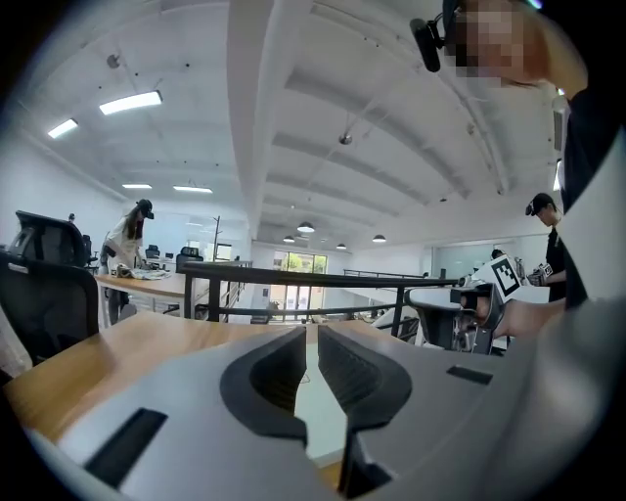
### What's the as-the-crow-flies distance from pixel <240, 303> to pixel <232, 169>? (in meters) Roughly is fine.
Somewhere around 4.12 meters.

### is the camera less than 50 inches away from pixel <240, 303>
no

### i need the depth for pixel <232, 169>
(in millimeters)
It's 4098 millimeters away.

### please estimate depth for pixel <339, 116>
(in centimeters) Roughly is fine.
Looks like 224 centimeters.

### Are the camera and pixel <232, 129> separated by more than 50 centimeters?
yes

